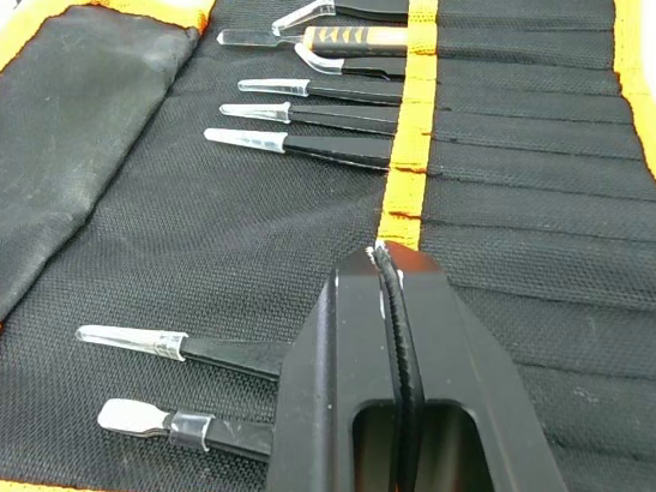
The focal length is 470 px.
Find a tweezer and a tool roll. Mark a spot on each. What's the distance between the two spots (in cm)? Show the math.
Tweezer: at (391, 7), depth ~ 16.9 cm
Tool roll: at (100, 213), depth ~ 13.2 cm
Gap across the image ~ 11.5 cm
Depth gap = 16.9 - 13.2 = 3.7 cm
Total distance = sqrt(gap across the image**2 + depth gap**2) = sqrt(11.5**2 + 3.7**2) = 12.1 cm
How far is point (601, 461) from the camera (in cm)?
8.2
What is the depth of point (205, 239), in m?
0.121
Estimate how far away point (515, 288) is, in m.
0.103
